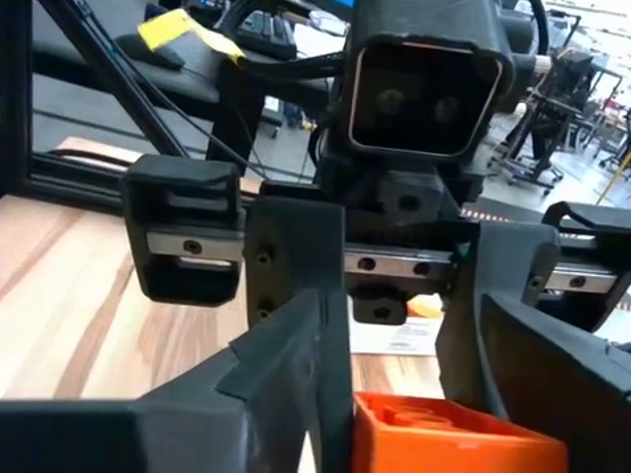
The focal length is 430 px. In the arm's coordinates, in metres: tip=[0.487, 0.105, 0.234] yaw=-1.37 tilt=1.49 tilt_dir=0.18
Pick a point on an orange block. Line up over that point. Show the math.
Orange block: pixel (429, 440)
Where the gripper would land: below the picture
Gap right in the picture ≈ -0.003 m
Gap up in the picture ≈ -0.044 m (measured parallel to the ground, though from here the point appears above the landing spot)
Picture right, in the arm's axes = (cos(yaw), sin(yaw)) = (cos(-1.37), sin(-1.37)) = (0.199, -0.980)
Picture up, in the arm's axes = (-sin(yaw), cos(yaw)) = (0.980, 0.199)
Move = gap right × picture right + gap up × picture up = -0.003 × (0.199, -0.980) + (-0.044) × (0.980, 0.199) = (-0.044, -0.006) m
Target = tip + move = (0.487, 0.105) + (-0.044, -0.006) = (0.443, 0.099) m
Length of the move = √((-0.044)² + (-0.006)²) = 0.044 m
Lined up to begin with (within 0.02 m)? 0.044 ≥ 0.02, so no
